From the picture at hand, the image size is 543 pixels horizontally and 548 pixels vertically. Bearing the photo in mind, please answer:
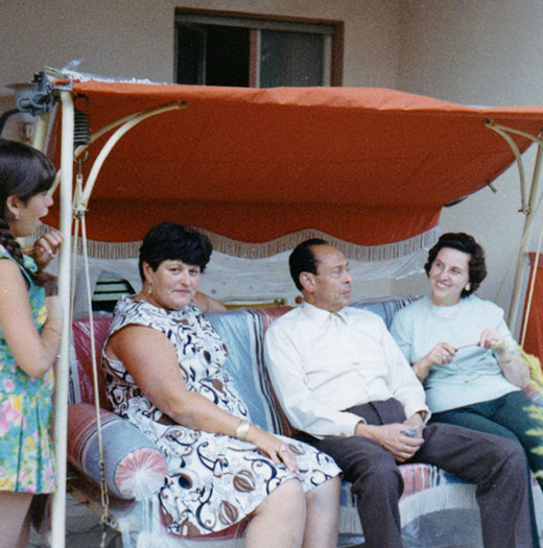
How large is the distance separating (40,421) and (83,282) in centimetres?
153

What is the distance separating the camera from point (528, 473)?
264 cm

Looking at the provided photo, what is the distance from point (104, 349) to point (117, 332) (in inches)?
3.8

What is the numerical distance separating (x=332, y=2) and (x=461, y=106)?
12.0 ft

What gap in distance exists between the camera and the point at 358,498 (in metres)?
2.48

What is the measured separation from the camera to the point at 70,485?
105 inches

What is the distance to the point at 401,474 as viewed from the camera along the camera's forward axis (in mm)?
2592

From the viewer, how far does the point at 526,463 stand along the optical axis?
2.63m

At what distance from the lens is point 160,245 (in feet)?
8.73

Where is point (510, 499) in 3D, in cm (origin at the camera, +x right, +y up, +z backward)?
(76, -72, -256)

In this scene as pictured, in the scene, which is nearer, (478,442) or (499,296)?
(478,442)

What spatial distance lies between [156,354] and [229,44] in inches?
150

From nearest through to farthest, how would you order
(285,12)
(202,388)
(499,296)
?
(202,388)
(499,296)
(285,12)

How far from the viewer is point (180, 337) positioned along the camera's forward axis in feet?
8.64

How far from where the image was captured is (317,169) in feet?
11.2

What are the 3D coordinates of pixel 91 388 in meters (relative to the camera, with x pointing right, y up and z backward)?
(-0.66, -0.42, -2.93)

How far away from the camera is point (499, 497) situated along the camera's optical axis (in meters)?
2.57

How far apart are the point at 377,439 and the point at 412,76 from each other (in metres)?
3.92

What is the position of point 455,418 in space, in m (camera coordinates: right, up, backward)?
(0.69, -0.54, -2.99)

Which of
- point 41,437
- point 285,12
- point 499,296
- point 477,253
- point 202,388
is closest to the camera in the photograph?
point 41,437

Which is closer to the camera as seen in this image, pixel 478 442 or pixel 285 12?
pixel 478 442

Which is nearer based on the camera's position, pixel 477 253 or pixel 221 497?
pixel 221 497

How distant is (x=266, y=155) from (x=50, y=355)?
141 centimetres
